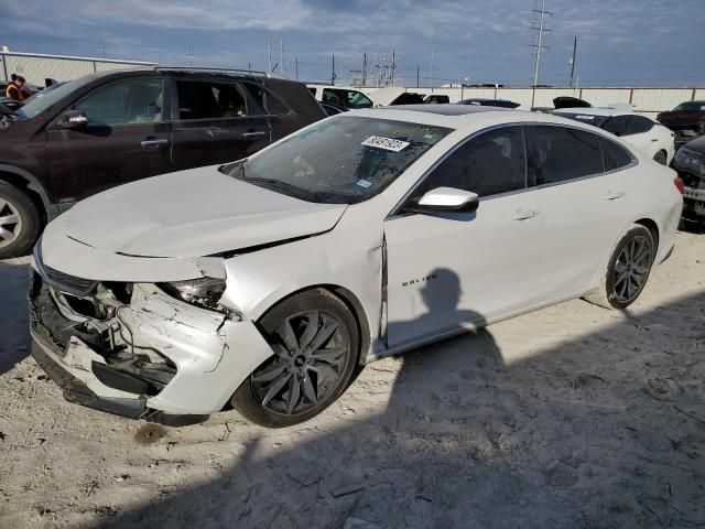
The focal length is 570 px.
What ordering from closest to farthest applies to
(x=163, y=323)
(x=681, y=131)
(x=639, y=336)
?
(x=163, y=323) → (x=639, y=336) → (x=681, y=131)

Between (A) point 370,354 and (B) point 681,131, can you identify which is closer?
(A) point 370,354

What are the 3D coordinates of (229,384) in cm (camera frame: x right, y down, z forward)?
(-56, 55, 260)

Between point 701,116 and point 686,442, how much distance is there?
17943 mm

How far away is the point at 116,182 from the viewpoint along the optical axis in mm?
5602

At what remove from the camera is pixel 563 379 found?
143 inches

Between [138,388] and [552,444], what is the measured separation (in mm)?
2076

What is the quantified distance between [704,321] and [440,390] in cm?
261

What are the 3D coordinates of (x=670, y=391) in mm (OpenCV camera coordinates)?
(1969, 788, 3512)

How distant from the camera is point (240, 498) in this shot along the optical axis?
249 centimetres

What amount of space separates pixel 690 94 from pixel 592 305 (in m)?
33.4

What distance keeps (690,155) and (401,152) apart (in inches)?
218

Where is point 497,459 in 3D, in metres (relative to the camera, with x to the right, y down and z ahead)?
(0.72, 0.97, 2.81)

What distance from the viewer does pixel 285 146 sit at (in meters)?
4.18

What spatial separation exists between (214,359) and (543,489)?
5.31 feet

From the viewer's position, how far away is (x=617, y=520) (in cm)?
245

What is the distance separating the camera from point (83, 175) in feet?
17.7

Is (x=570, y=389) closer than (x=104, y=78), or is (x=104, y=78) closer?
(x=570, y=389)

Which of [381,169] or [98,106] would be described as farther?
[98,106]

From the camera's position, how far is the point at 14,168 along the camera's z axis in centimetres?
511

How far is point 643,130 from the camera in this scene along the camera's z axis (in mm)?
10594

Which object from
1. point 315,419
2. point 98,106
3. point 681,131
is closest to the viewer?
point 315,419

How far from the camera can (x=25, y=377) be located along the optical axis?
133 inches
